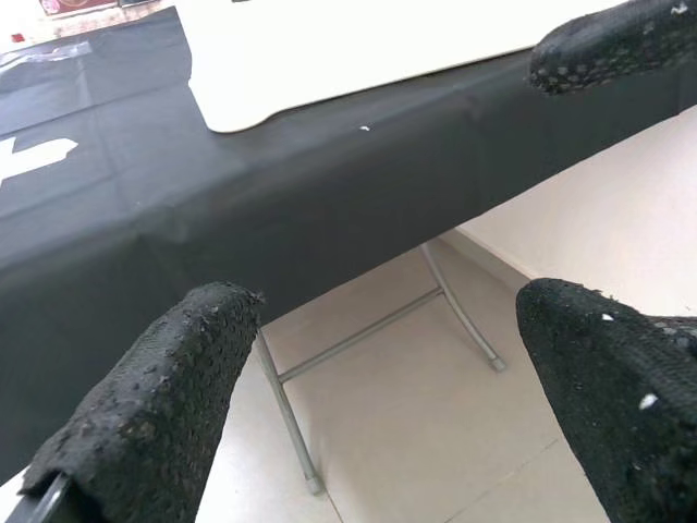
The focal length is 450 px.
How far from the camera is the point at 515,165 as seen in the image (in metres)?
0.357

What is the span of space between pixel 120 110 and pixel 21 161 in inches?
4.03

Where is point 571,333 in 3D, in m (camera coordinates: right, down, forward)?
(0.040, 0.013, 0.079)

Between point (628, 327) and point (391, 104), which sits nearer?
point (628, 327)

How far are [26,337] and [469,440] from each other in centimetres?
80.8

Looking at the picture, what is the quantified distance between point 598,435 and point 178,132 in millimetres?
357

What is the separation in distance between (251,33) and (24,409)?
27.6cm

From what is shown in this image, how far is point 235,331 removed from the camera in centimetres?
8.9

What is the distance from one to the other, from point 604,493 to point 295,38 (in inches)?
12.55

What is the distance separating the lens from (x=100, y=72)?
1.854 ft

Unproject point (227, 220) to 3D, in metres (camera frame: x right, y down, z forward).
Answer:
(-0.078, -0.026, 0.278)

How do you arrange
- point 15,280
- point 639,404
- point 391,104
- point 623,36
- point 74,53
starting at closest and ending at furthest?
point 639,404, point 623,36, point 15,280, point 391,104, point 74,53

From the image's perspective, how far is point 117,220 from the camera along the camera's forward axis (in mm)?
262

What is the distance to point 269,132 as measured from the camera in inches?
12.57

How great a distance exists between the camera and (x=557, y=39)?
0.392 ft

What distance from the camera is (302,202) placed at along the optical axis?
29.4 cm

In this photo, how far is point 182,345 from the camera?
6.9 cm

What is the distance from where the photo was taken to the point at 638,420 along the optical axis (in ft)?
0.200

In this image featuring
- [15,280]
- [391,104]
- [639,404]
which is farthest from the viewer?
[391,104]

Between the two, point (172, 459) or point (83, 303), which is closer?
point (172, 459)

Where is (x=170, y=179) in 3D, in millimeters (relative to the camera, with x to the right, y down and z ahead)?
(-120, -55, 292)

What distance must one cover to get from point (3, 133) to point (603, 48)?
51.8cm

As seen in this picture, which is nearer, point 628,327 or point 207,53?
point 628,327
